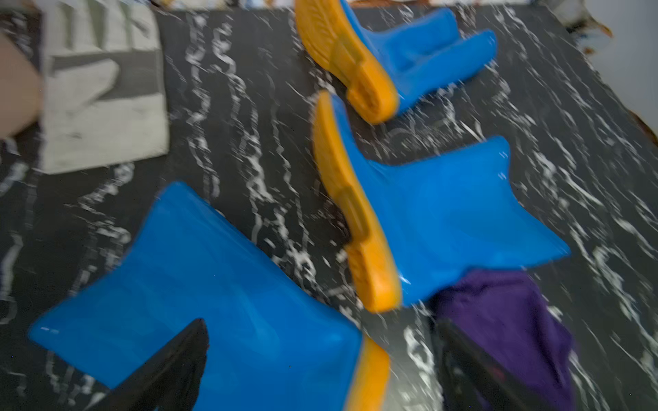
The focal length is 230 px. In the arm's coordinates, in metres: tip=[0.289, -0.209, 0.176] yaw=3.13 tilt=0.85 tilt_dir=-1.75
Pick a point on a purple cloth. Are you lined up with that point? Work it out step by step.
Purple cloth: pixel (494, 304)
Where the gripper would land if lowered vertically: (296, 311)
Offset right in the image ≈ 0.239 m
Offset up in the image ≈ 0.003 m
Image right, in the arm's axes = (cos(yaw), sin(yaw)) = (cos(3.13), sin(3.13)) = (-1.000, 0.012)
Image up, in the arm's axes = (-sin(yaw), cos(yaw)) = (-0.012, -1.000)
Move = offset right × image right + offset up × image up = 0.239 × (-1.000, 0.012) + 0.003 × (-0.012, -1.000) = (-0.239, 0.000) m
New position = tip + move = (0.289, -0.209) + (-0.239, 0.000) = (0.050, -0.209) m
Distance to move = √((-0.239)² + 0.000²) = 0.239 m
Lined up (within 0.02 m)? 0.239 ≥ 0.02, so no
